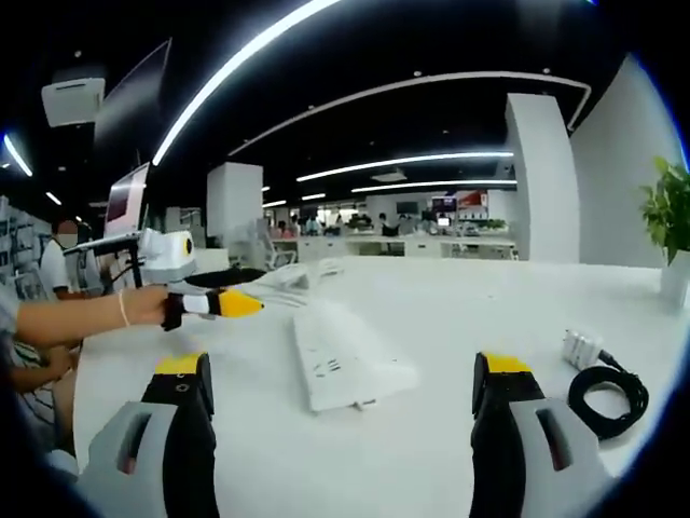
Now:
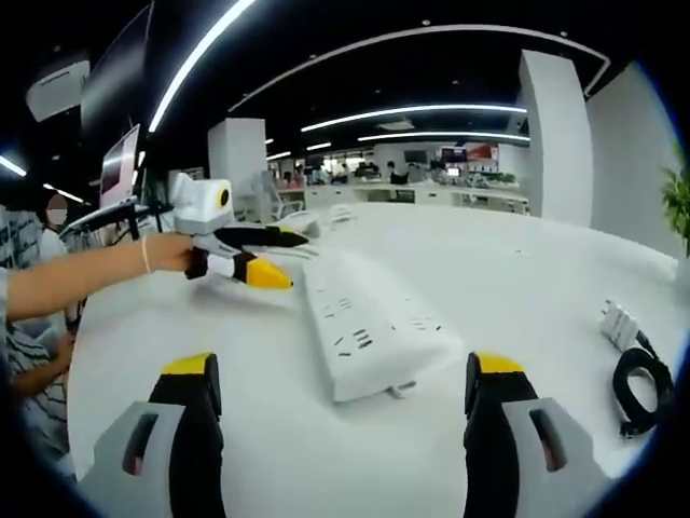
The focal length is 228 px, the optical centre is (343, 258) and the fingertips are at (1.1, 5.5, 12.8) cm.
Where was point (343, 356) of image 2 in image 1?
[319, 377]
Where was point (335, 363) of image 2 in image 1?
[313, 382]
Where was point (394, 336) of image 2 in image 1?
[358, 364]
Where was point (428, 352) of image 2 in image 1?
[386, 378]
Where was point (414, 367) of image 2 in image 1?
[374, 388]
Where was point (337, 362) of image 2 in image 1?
[315, 381]
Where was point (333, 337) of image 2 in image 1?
[313, 364]
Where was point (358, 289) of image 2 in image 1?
[335, 332]
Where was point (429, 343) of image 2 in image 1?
[387, 371]
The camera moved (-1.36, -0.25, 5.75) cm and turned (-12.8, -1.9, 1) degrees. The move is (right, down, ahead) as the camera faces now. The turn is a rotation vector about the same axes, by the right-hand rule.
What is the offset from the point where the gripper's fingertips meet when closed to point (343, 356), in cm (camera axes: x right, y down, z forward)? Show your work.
In image 1: (319, 377)
Lens distortion: too large to triangulate
Depth by eye ≈ 14.2 cm
Right of the camera ≈ 0.0 cm
Down from the camera ≈ 6.6 cm
From the fingertips = (right, down, depth) − fingertips = (0.0, 6.6, 14.2) − (1.1, 5.5, 12.8) = (-1.1, 1.1, 1.4) cm
Between the fingers? maybe
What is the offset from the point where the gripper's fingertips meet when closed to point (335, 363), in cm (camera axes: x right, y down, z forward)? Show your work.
In image 1: (313, 382)
Lens distortion: too large to triangulate
Depth by eye ≈ 13.9 cm
Right of the camera ≈ -0.5 cm
Down from the camera ≈ 6.9 cm
From the fingertips = (right, down, depth) − fingertips = (-0.5, 6.9, 13.9) − (1.1, 5.5, 12.8) = (-1.6, 1.4, 1.1) cm
Between the fingers? maybe
